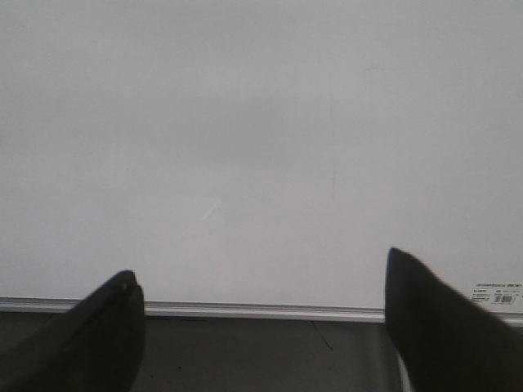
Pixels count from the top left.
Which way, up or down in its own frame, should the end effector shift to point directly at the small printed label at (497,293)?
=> Down
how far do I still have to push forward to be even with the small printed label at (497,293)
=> Roughly 25.9 centimetres
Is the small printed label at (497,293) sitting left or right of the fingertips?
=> Right
